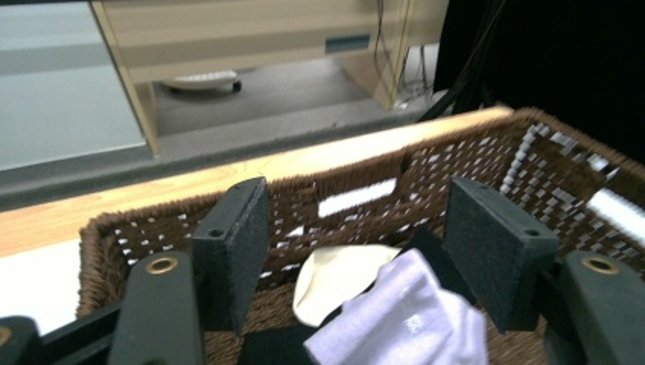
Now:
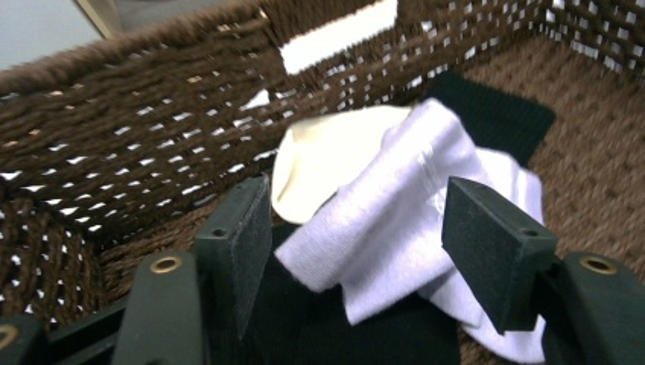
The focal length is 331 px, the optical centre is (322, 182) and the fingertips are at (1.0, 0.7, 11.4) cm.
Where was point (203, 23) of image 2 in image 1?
[279, 188]
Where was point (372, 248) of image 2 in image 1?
[366, 349]
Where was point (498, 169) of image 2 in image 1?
[451, 307]
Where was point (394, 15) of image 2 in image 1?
[393, 188]
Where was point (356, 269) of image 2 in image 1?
[355, 363]
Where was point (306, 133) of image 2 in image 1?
[324, 257]
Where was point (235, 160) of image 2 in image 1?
[268, 269]
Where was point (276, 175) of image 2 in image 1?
[298, 286]
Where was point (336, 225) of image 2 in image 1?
[347, 329]
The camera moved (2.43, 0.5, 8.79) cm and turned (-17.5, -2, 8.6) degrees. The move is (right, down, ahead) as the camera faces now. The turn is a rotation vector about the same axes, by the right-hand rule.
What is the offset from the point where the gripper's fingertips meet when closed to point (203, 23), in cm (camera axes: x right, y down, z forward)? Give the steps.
In image 1: (279, 188)
Lens distortion: small
Corrected for the turn = (279, 188) rotated by (17.5, 2, -8.6) degrees = (283, 91)
Disparity in x = 283 - 203 = 80 px
Pixels from centre = 283 - 322 = -39 px
Depth = (focal length · move right - pixels from centre · move ahead) / disparity = (331 · 2.43 - (-39) · 8.79) / 80 = (804.33 - (-342.81)) / 80 = 1147.14 / 80 = 14.3 cm
Right of the camera = (x - centre x) · depth / focal length = (203 - 322) · 14.3 / 331 = -5.1 cm
Down from the camera = (y - centre y) · depth / focal length = (23 - 182) · 14.3 / 331 = -6.9 cm
Offset = (right, down, depth) - fingertips = (-5.1, -6.9, 14.3) - (1.0, 0.7, 11.4) = (-6.1, -7.6, 2.9) cm
If I closed now, would that point be between the fingertips? no
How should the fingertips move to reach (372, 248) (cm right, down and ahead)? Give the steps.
In image 1: (366, 349)
Lens distortion: small, but there's too little parallax to triangulate reliably
Estimated depth ≈ 13.1 cm
Right of the camera = (x - centre x) · depth / focal length = (372 - 322) · 13.1 / 331 = 2.0 cm
Down from the camera = (y - centre y) · depth / focal length = (248 - 182) · 13.1 / 331 = 2.6 cm
Offset = (right, down, depth) - fingertips = (2.0, 2.6, 13.1) - (1.0, 0.7, 11.4) = (1.0, 1.9, 1.7) cm
If I closed now, would that point be between the fingertips? no
